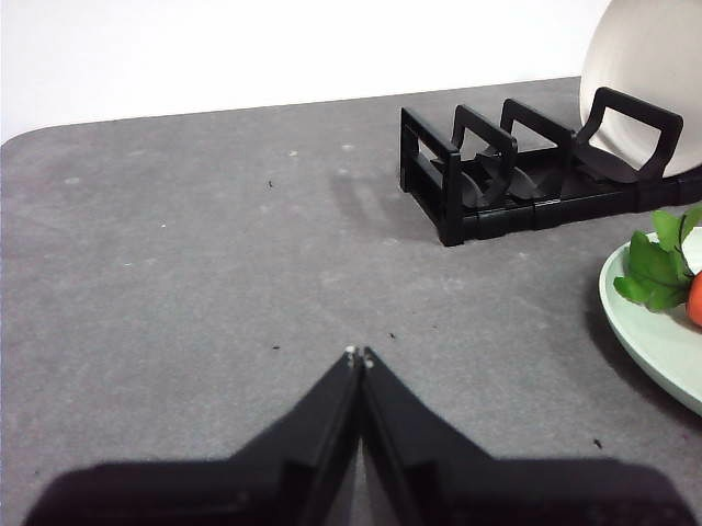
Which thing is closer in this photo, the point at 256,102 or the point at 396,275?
the point at 396,275

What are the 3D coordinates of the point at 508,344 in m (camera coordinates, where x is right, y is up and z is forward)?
(0.090, -0.049, 0.301)

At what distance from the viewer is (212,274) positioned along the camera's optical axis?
0.373 metres

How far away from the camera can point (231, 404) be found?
0.270 m

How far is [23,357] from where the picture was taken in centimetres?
30.6

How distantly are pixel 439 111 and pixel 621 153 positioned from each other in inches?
10.68

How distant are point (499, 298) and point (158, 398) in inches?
8.68

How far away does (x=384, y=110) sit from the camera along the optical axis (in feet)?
2.269

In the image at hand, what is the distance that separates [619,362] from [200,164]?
450 millimetres

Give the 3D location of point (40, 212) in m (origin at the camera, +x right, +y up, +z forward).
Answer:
(-0.299, 0.049, 0.469)

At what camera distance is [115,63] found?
26.00 inches

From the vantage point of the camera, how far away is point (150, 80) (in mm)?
680

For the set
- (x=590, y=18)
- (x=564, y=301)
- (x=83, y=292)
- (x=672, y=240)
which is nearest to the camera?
(x=672, y=240)

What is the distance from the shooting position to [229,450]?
24.7 centimetres

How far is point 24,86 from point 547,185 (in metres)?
0.660

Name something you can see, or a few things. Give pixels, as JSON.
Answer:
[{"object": "rack", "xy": [493, 182]}]

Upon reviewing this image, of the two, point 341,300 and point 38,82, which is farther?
point 38,82

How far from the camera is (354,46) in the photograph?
714mm
